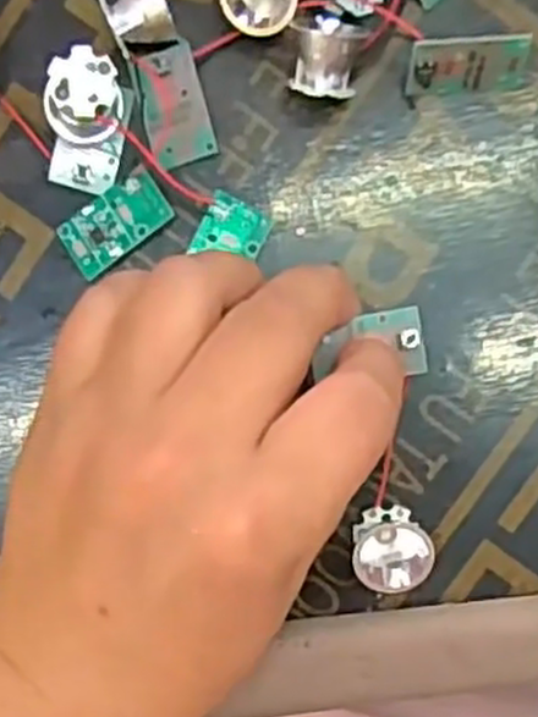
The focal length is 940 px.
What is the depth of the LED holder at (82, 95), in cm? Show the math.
Opposite edges: (82, 44), (82, 146)
True size: about 3.0 cm
Size in pixels = 146 - 44 = 102 px
Depth = focal length * true size / size in pixels = 940 * 3.0 / 102 = 27.6 cm
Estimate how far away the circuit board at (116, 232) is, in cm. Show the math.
Opposite edges: (69, 258), (162, 191)
True size: about 3.5 cm
Size in pixels = sqrt((162 - 69)^2 + (258 - 191)^2) = 115 px
Depth = focal length * true size / size in pixels = 940 * 3.5 / 115 = 28.6 cm
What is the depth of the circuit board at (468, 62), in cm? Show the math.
Opposite edges: (407, 69), (528, 62)
True size: about 3.5 cm
Size in pixels = sqrt((528 - 407)^2 + (69 - 62)^2) = 121 px
Depth = focal length * true size / size in pixels = 940 * 3.5 / 121 = 27.2 cm
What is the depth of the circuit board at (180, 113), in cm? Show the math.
Opposite edges: (156, 48), (188, 164)
True size: about 3.6 cm
Size in pixels = sqrt((188 - 156)^2 + (164 - 48)^2) = 120 px
Depth = focal length * true size / size in pixels = 940 * 3.6 / 120 = 28.2 cm
